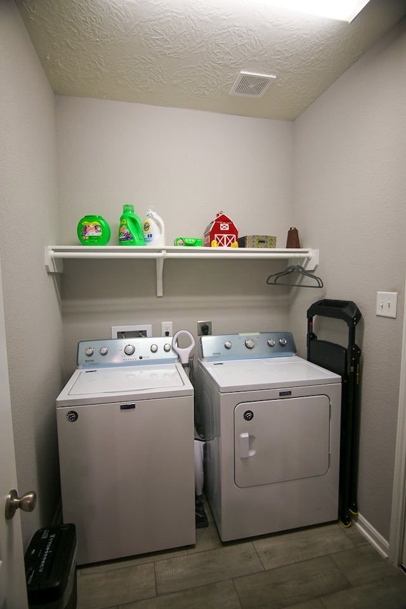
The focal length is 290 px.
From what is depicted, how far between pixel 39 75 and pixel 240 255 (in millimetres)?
1449

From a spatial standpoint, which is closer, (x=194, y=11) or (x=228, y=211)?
(x=194, y=11)

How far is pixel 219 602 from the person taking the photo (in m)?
1.23

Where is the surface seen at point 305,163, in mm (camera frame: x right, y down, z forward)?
(719, -985, 2031)

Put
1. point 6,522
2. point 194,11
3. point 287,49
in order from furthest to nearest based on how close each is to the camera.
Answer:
point 287,49 → point 194,11 → point 6,522

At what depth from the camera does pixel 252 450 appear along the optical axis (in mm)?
1471

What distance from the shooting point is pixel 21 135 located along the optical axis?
4.16 ft

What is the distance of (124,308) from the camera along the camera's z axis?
6.59ft

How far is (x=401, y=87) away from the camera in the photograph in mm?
1295

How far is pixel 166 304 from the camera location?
6.77 feet

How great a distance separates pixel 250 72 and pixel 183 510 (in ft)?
7.70

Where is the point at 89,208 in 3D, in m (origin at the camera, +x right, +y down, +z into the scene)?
(-0.75, -0.64, 1.92)

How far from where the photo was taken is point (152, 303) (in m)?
2.04

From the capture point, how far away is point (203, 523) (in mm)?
1623

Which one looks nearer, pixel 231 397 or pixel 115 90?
pixel 231 397

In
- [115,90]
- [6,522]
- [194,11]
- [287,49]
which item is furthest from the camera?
[115,90]

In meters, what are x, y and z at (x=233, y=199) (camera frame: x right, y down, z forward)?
(0.23, -0.77, 2.13)

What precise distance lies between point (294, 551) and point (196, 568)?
1.63 feet

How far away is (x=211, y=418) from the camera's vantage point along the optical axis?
5.30 ft

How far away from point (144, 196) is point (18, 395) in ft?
4.67

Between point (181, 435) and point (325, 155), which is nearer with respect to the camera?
point (181, 435)

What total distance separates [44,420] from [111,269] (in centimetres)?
98

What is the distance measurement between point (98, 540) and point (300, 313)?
5.82 ft
